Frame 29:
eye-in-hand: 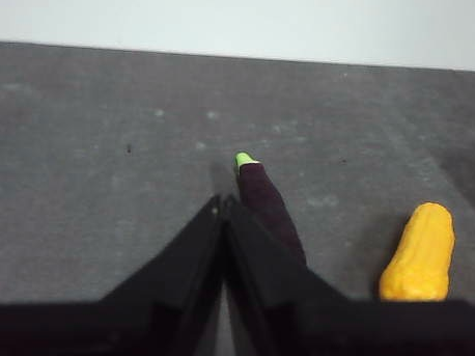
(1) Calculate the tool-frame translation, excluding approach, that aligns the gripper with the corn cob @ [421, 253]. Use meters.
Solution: Right: 0.148 meters and down: 0.148 meters.
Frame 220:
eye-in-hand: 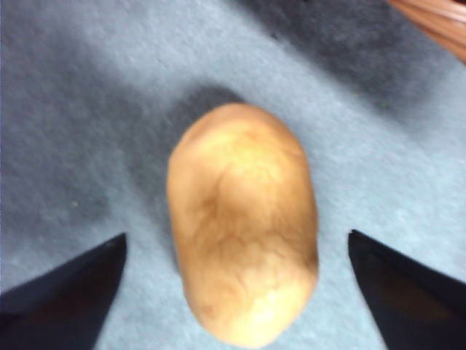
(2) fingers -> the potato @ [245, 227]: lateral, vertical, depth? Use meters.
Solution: Right: 0.002 meters, up: 0.019 meters and back: 0.022 meters.
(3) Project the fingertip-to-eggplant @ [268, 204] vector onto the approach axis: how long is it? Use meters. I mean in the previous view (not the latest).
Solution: 0.223 meters.
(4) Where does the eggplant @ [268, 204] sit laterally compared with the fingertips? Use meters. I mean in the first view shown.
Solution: Right: 0.038 meters.
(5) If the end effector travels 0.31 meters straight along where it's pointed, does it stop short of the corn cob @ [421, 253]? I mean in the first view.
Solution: No.
